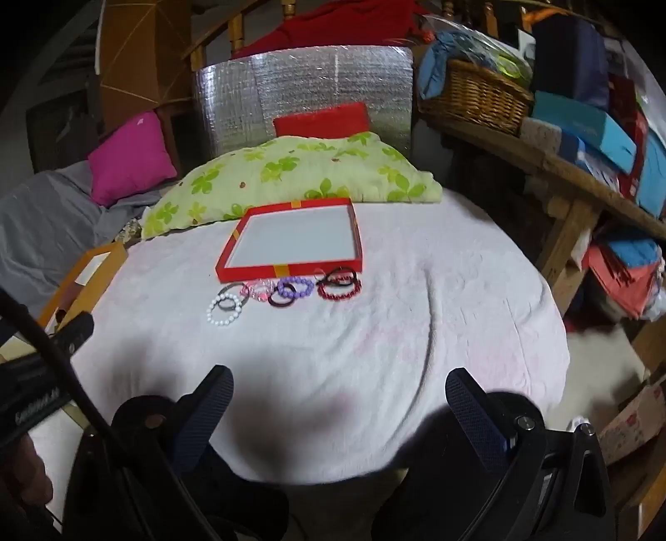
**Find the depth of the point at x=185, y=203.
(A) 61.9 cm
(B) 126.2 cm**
A

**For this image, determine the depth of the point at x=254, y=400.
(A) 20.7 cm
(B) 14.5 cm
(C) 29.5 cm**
C

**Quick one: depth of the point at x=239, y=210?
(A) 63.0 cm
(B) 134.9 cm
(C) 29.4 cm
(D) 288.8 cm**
A

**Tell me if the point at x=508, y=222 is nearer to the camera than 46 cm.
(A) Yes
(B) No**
B

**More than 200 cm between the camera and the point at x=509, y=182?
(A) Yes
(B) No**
B

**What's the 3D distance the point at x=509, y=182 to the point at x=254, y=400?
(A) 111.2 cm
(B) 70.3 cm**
A

